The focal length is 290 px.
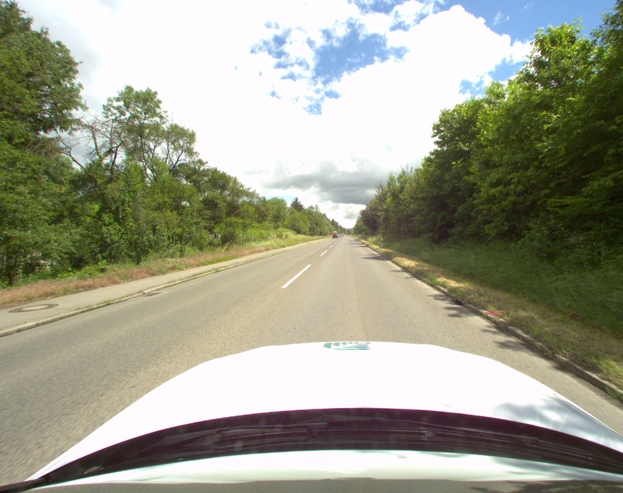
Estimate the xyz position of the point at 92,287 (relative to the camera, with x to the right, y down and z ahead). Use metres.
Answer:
(-6.88, 1.24, 10.21)

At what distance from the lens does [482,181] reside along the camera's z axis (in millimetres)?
11863

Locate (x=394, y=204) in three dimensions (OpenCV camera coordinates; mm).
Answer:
(10237, -5047, 34359)

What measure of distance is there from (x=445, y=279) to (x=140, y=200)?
17877mm

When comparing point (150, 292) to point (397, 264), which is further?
point (397, 264)

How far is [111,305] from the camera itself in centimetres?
816

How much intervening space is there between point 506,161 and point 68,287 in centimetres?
1533

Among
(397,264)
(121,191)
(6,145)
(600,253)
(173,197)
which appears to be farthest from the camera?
(173,197)

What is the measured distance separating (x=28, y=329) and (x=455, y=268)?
11.8 meters

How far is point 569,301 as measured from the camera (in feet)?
17.5

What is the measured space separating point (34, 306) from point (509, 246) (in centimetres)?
1461

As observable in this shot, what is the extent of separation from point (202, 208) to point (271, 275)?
703 inches

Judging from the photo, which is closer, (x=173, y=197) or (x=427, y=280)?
(x=427, y=280)

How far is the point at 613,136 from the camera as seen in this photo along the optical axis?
6968mm

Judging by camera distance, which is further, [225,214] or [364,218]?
[364,218]

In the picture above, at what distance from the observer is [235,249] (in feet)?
78.8

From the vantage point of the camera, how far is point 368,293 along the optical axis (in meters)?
7.34

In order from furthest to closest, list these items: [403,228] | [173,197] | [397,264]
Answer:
1. [403,228]
2. [173,197]
3. [397,264]

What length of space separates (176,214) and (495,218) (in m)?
18.8

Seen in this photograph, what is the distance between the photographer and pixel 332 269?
1247 cm

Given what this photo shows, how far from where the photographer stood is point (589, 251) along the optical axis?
279 inches

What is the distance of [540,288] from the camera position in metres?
6.27

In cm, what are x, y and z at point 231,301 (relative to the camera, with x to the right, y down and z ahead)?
(-183, 127, 722)
